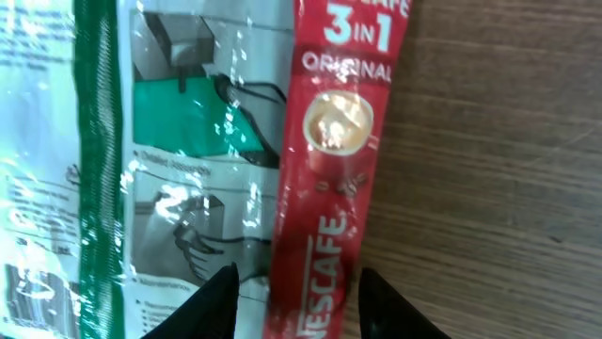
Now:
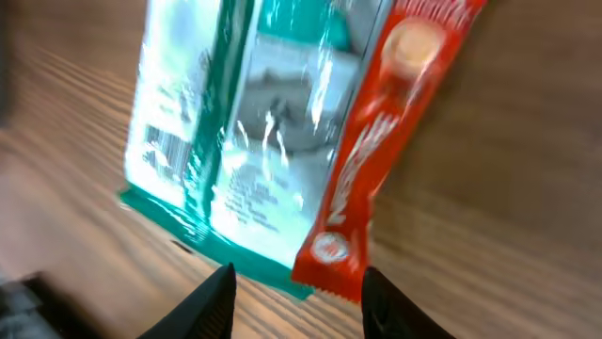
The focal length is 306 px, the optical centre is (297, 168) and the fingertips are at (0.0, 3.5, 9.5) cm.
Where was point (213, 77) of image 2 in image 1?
[88, 199]
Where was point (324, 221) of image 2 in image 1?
out of view
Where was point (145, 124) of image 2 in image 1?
[4, 265]
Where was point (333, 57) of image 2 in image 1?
[244, 169]
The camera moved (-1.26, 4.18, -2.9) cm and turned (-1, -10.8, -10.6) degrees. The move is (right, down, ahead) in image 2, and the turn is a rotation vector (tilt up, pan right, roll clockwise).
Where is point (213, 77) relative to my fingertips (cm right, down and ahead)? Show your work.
In image 1: (88, 199)
Lens distortion: small
Without the rotation = (88, 199) rotated by (1, 10.8, 10.6) degrees = (162, 161)
Parallax in y = 161 − 77 = 84 px
Pixels from centre = 161 − 168 = -7 px
Depth = (focal length × move down − pixels from centre × move ahead) ÷ parallax = (306 × 4.18 − (-7) × (-2.9)) ÷ 84 = (1279.08 − 20.3) ÷ 84 = 1258.78 ÷ 84 = 15.0 cm
Right of the camera = (x − centre x) × depth ÷ focal length = (213 − 297) × 15.0 ÷ 306 = -4.1 cm
Down from the camera = (y − centre y) × depth ÷ focal length = (77 − 168) × 15.0 ÷ 306 = -4.5 cm
Offset = (right, down, depth) − fingertips = (-4.1, -4.5, 15.0) − (0.0, 3.5, 9.5) = (-4.1, -8.0, 5.5) cm
Would closing now pinch that exact spot? no
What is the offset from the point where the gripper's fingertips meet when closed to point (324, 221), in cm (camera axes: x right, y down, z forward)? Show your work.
In image 1: out of view, so can't triangulate
Depth ≈ 12.9 cm
Right of the camera = (x − centre x) × depth ÷ focal length = (324 − 297) × 12.9 ÷ 306 = 1.1 cm
Down from the camera = (y − centre y) × depth ÷ focal length = (221 − 168) × 12.9 ÷ 306 = 2.2 cm
Offset = (right, down, depth) − fingertips = (1.1, 2.2, 12.9) − (0.0, 3.5, 9.5) = (1.1, -1.3, 3.4) cm
Would closing now pinch that exact spot? no
